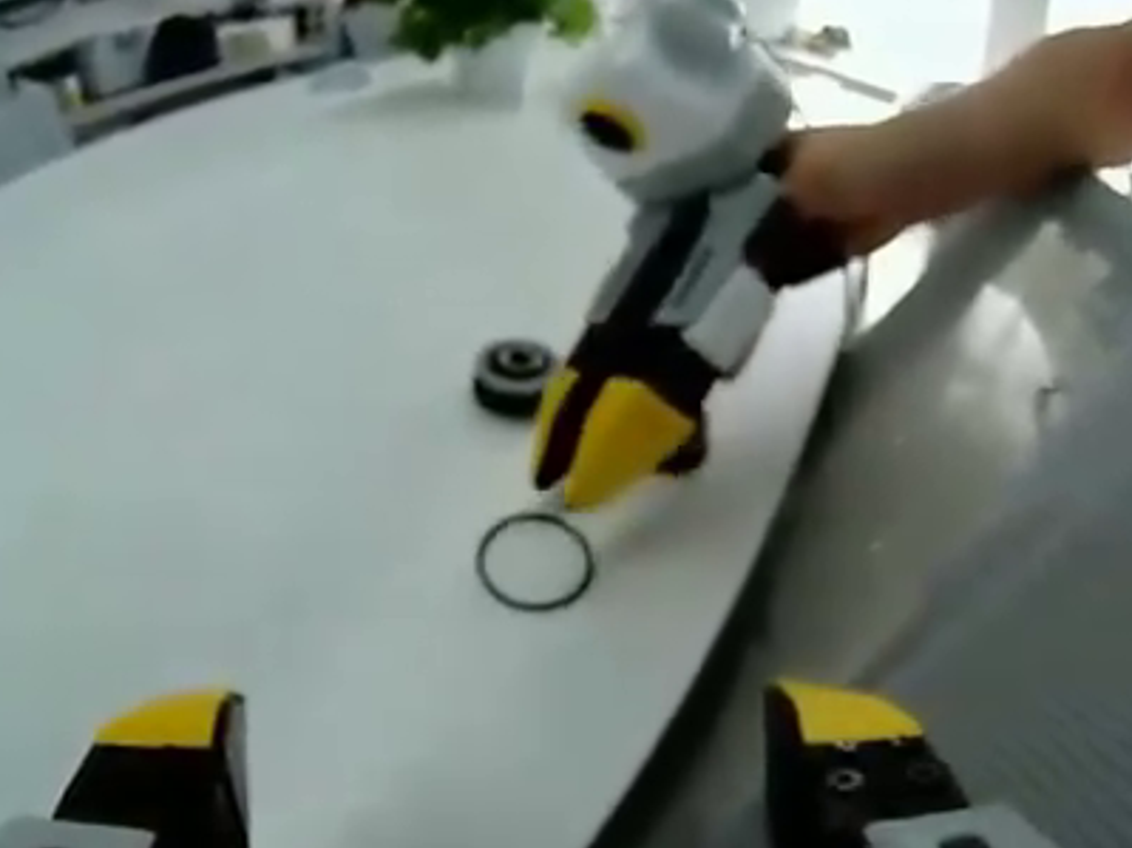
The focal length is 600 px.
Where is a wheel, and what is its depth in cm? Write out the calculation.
Position in the image: (514, 375)
Edge pixels: (494, 413), (524, 342)
Span in the image = sqrt((524 - 494)**2 + (413 - 342)**2) = 77 px
Physical span ~ 3.8 cm
Depth = focal length * physical span / span in the image = 600 * 3.8 / 77 = 29.6 cm
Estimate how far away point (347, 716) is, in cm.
17.5
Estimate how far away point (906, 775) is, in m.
0.063
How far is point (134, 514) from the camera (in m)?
0.234
